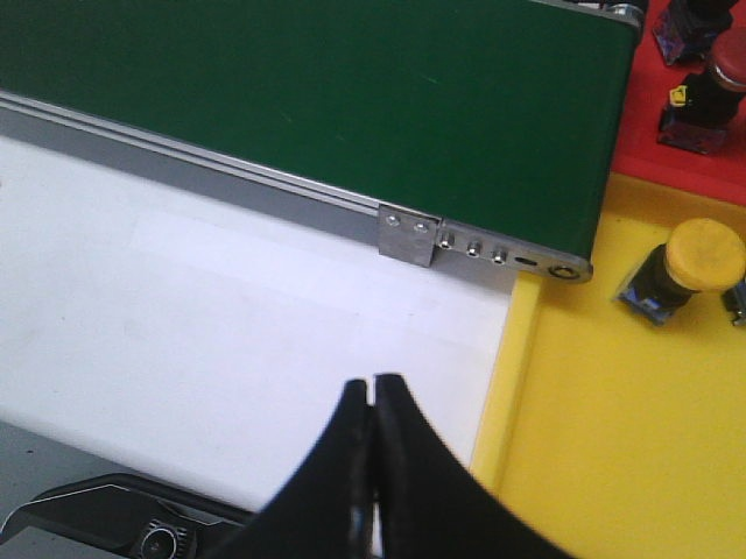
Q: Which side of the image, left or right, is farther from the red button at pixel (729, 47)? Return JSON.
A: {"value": "left"}
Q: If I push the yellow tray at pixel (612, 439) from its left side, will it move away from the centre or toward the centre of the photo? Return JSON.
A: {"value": "away from the centre"}
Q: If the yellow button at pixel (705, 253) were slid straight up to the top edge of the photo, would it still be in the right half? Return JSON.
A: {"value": "yes"}
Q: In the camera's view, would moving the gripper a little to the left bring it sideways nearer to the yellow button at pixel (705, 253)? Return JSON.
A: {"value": "no"}
